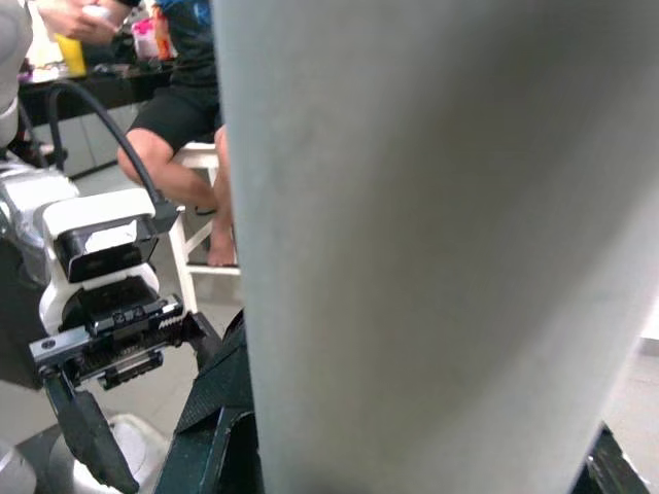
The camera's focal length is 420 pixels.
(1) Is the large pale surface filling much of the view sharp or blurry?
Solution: It looks blurry and out of focus.
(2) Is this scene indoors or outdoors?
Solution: Indoors
(3) What depth would a depth sensor at the camera report for the leg at 432,247? Use meters. Tell me briefly.
Solution: The leg at 432,247 sits about 0.041 m away.
(4) The spot at 376,345 and the person at 176,113: how much farther off is the second one? Use meters. Tell me briefly.
Solution: The person at 176,113 sits 0.906 m further back.
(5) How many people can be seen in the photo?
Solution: One person
